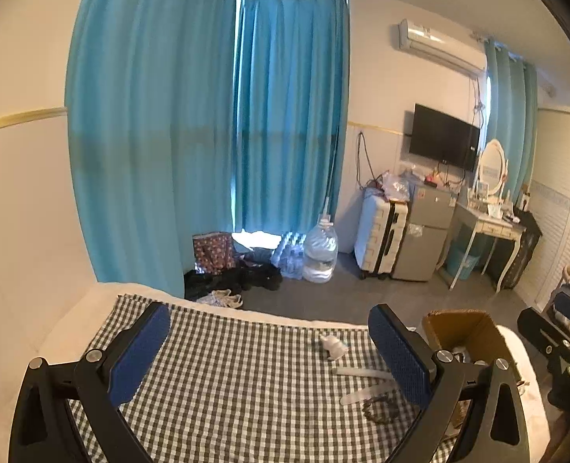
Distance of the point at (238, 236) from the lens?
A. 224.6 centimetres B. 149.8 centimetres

A

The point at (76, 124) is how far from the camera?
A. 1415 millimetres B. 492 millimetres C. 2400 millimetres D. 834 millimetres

B

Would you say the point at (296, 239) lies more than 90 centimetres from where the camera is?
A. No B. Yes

B

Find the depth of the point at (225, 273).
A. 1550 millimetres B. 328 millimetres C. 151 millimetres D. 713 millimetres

A

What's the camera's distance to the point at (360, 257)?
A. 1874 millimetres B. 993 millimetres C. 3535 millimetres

A

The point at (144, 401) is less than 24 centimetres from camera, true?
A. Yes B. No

B

